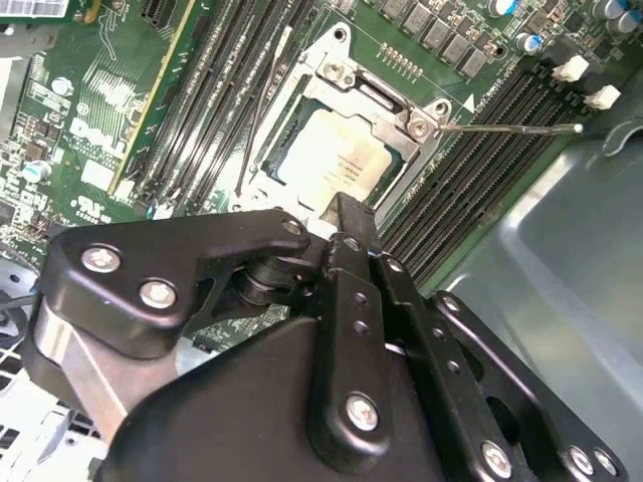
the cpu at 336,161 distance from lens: 18.7 cm
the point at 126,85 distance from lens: 17.8 cm
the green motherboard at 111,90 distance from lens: 17.9 cm
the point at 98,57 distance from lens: 17.2 cm
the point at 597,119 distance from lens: 18.5 cm
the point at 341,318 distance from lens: 8.2 cm
